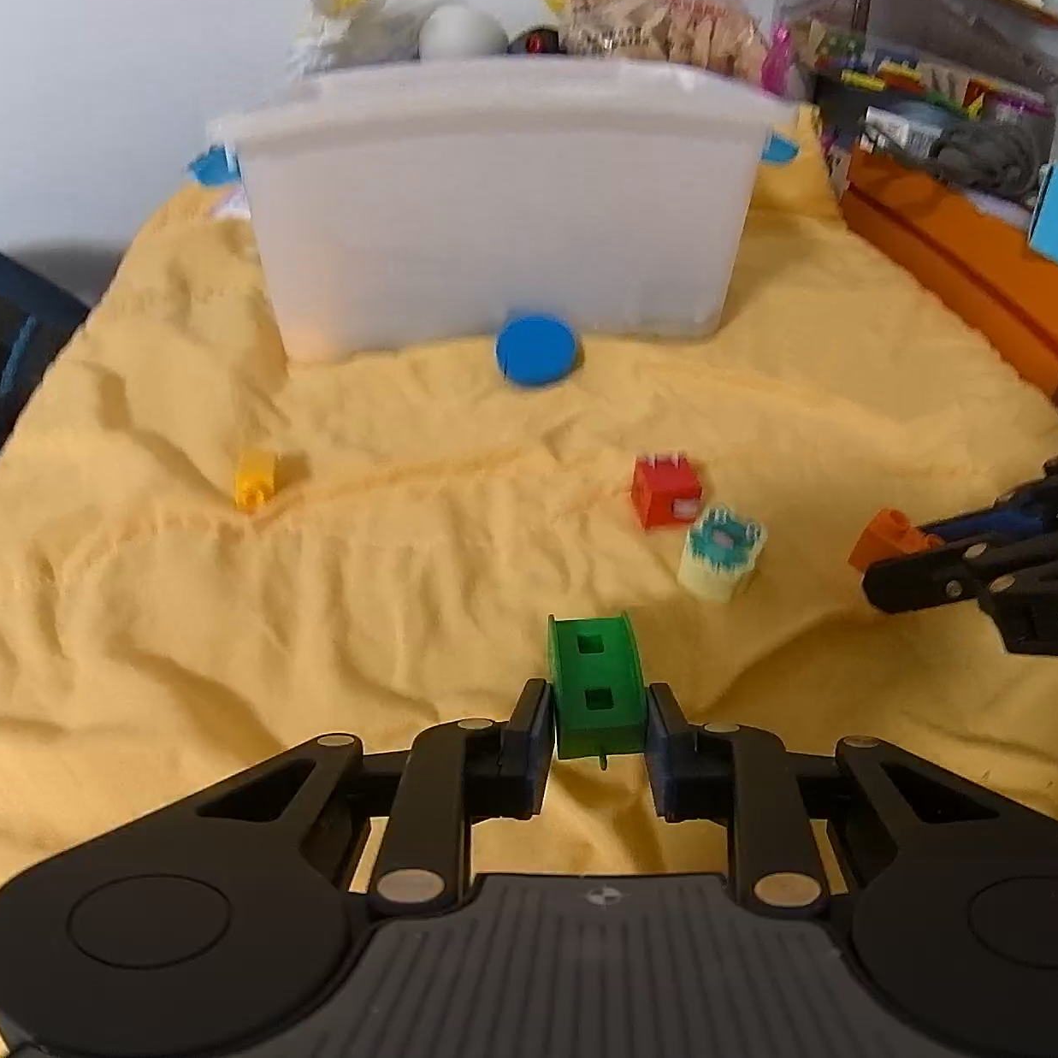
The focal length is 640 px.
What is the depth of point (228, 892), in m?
0.052
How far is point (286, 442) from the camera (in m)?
0.253
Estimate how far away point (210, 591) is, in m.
0.195
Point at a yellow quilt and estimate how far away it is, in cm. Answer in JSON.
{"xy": [125, 639], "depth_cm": 17.5}
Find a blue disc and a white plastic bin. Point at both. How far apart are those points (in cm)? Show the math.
Blue disc: pixel (538, 349), depth ≈ 29.4 cm
White plastic bin: pixel (419, 203), depth ≈ 24.5 cm
Difference across the image ≈ 7.7 cm
Depth difference = 29.4 - 24.5 = 4.9 cm
Distance = √(difference across the image² + depth difference²) = √(7.7² + 4.9²) = 9.1 cm
